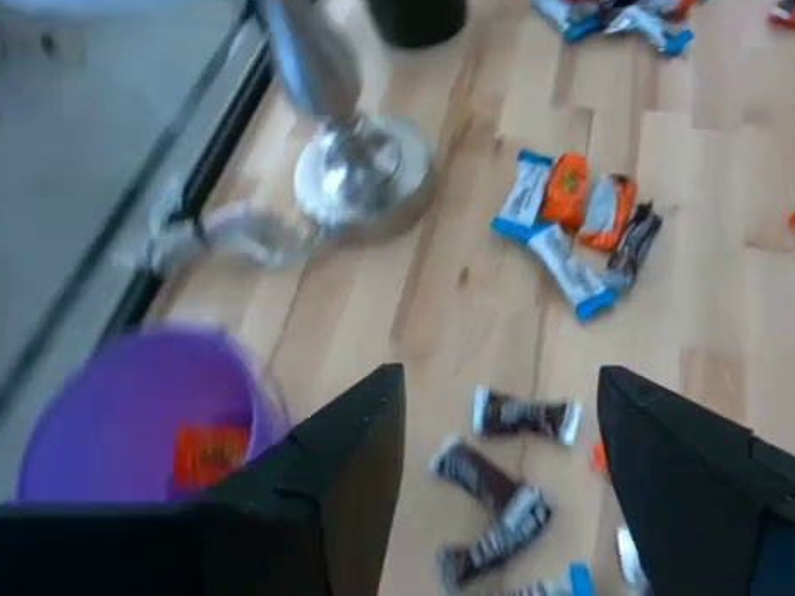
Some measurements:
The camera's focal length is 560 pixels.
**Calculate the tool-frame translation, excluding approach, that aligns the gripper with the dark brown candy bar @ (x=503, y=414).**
2.4 centimeters right, 15.7 centimeters down.

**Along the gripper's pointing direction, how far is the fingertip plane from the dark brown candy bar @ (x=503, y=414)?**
Approx. 23.8 centimeters.

